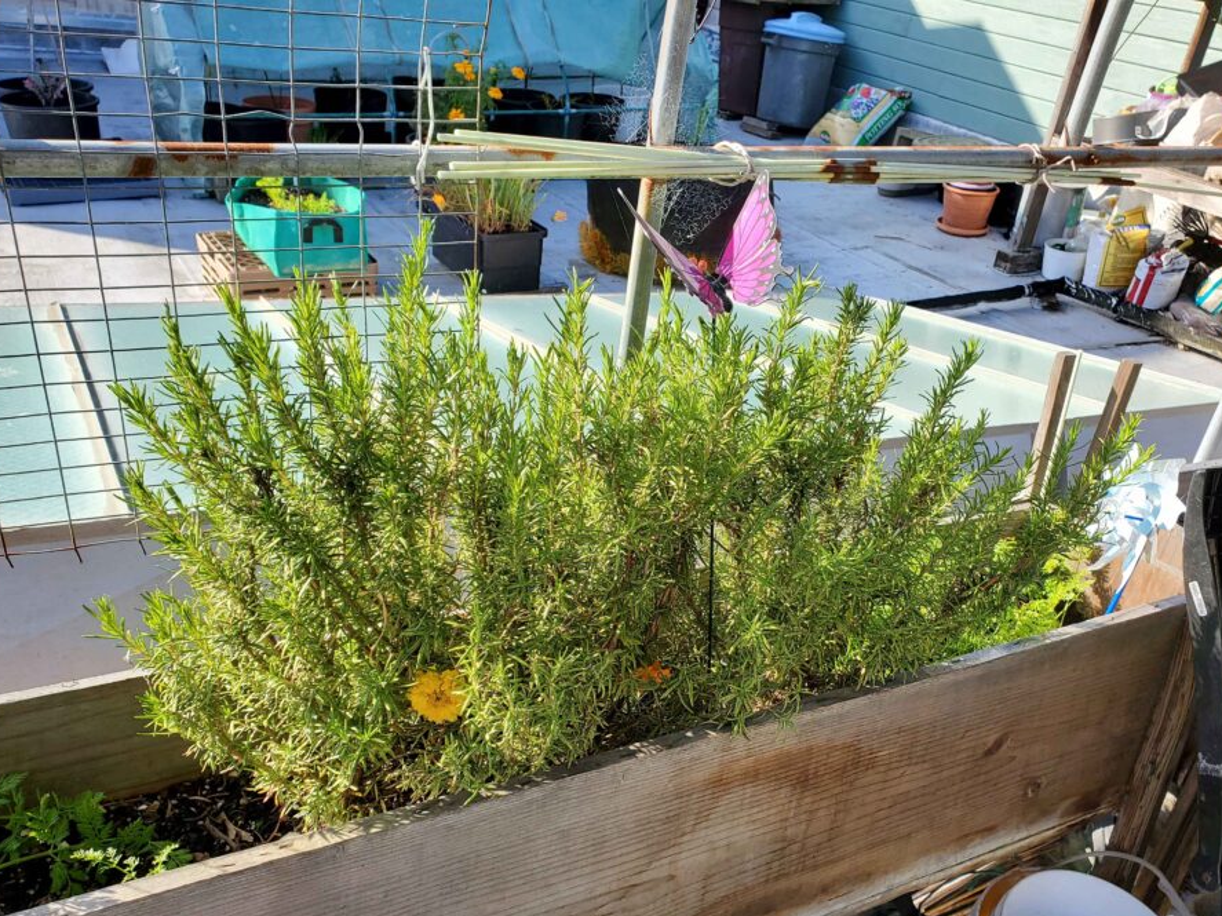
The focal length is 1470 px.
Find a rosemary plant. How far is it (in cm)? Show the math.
Location: (561, 537)
Opposite edges: (95, 608), (1104, 488)
Apparent size = sqrt((1104 - 95)^2 + (608 - 488)^2) = 1016 px
True size: about 100.7 cm
Distance from the camera = focal length * true size / apparent size = 1470 * 100.7 / 1016 = 145.7 cm
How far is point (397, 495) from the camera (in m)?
1.390
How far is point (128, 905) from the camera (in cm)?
134.1
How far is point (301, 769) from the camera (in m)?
1.435
